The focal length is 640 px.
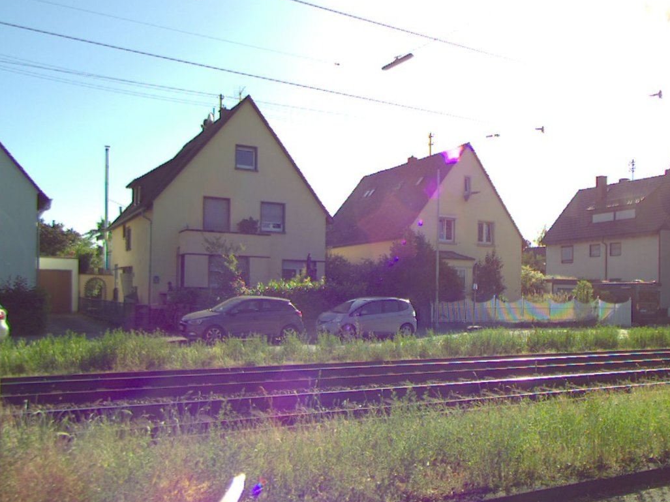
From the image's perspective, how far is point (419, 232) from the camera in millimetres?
31399

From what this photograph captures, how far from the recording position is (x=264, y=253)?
101 ft

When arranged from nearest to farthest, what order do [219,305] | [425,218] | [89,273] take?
[219,305] → [425,218] → [89,273]

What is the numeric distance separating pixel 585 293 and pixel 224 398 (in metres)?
29.6

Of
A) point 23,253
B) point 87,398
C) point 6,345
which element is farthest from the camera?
point 23,253

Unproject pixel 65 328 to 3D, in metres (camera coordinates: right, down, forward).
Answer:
(-5.24, 1.47, 12.76)

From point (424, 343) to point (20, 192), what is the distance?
19.5 metres

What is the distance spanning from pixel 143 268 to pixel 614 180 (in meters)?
41.1

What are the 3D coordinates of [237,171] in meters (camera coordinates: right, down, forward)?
(-4.66, -3.66, 31.64)

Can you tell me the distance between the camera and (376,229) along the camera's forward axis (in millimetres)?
37654

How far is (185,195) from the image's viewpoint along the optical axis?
3041 centimetres

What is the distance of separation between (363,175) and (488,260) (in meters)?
14.8

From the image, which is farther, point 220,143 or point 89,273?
point 89,273

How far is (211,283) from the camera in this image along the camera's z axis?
25.1m

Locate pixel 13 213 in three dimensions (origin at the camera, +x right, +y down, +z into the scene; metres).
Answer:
(-13.09, -1.43, 27.11)

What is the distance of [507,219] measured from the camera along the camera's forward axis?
39.6 meters

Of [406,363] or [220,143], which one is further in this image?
[220,143]

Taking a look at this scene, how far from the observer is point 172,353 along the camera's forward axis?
1267 centimetres

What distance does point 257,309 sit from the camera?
21.0m

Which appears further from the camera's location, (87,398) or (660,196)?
(660,196)

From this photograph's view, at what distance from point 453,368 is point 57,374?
703cm

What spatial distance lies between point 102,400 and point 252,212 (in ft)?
76.2

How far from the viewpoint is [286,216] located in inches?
1287
